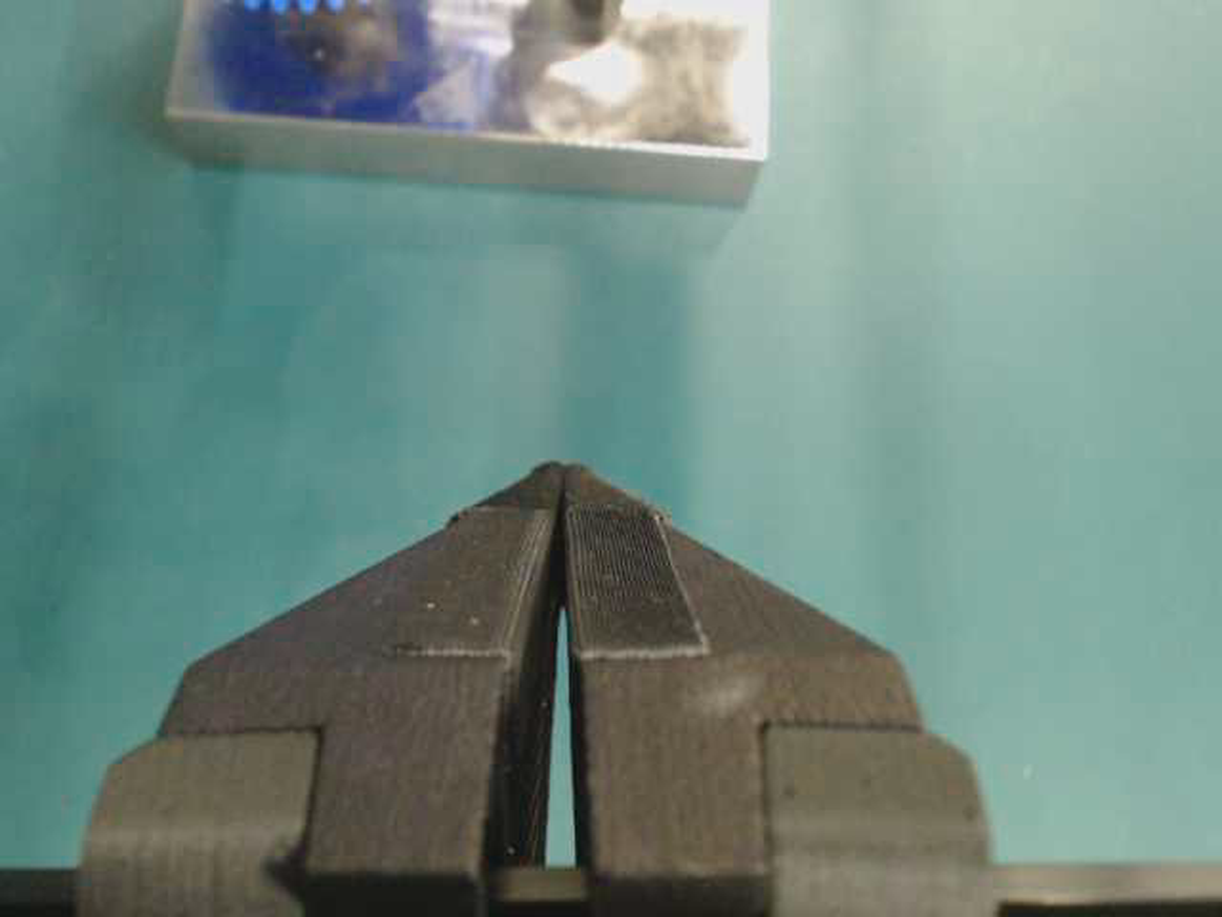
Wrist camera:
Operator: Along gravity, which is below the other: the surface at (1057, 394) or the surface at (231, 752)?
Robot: The surface at (1057, 394).
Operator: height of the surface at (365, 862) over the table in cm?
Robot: 21.9 cm.
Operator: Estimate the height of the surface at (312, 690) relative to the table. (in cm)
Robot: 21.2 cm.
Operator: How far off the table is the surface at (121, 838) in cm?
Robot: 21.7 cm.
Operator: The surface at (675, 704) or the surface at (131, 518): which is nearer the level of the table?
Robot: The surface at (131, 518).
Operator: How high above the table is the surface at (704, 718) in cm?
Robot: 21.4 cm.
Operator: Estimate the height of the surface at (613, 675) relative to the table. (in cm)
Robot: 21.1 cm.
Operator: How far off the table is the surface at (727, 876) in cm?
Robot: 21.9 cm.
